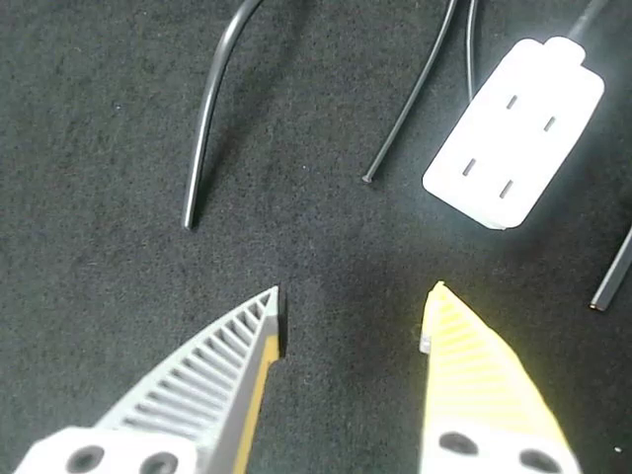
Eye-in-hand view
(1) I want to know how far the spot at x=598, y=61 is from the camera.
(A) 0.31 m
(B) 0.15 m
Solution: B
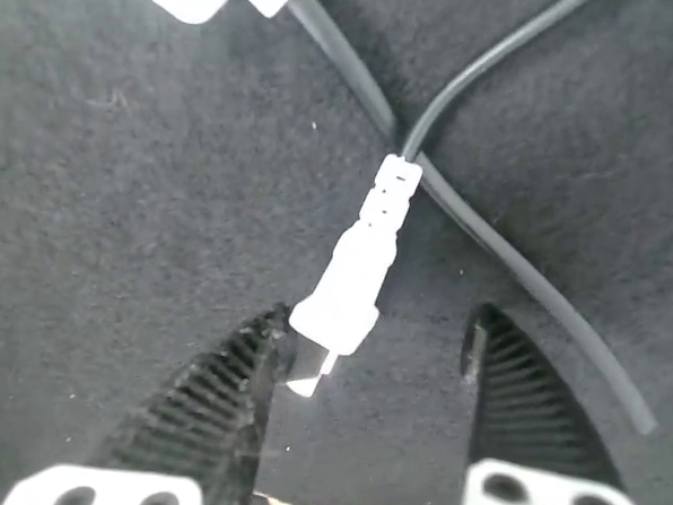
(2) I want to know how far the spot at x=165, y=166 is from the camera.
(A) 0.11 m
(B) 0.04 m
(C) 0.07 m
Solution: A
